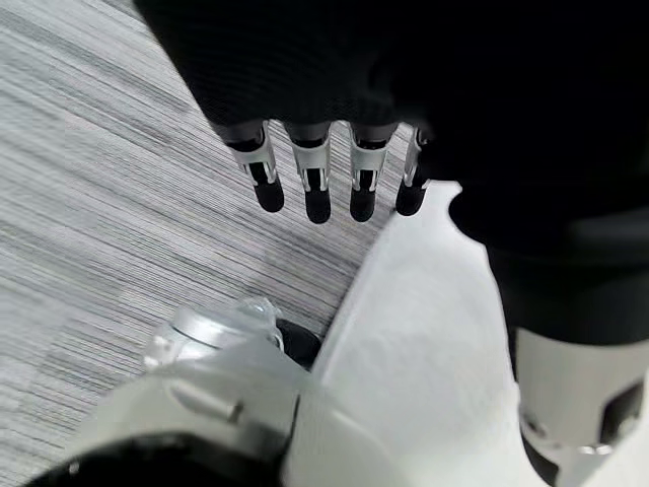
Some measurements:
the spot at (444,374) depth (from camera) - 0.228 metres
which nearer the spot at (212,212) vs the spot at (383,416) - The spot at (383,416)
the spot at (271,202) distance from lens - 0.172 metres
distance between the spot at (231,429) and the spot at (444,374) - 0.150 metres
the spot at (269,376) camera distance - 0.193 metres
